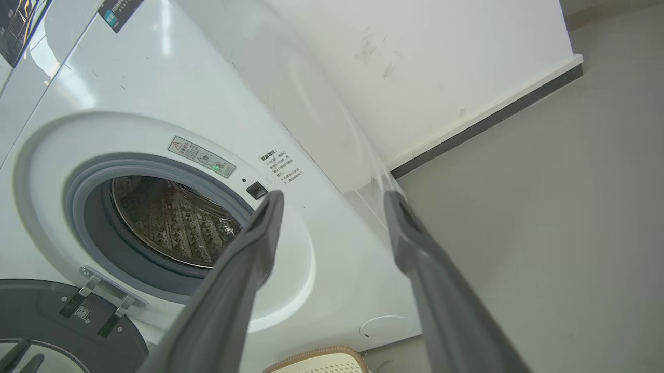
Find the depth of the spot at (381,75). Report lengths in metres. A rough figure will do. 0.82 metres or so.
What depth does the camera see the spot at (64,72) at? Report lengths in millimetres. 261 millimetres.
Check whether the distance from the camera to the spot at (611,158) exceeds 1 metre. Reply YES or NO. NO
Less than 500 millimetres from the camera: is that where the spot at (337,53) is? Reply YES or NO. NO
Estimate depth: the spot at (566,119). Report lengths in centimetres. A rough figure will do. About 71 centimetres.
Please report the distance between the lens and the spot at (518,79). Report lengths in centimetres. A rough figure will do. That's 80 centimetres.
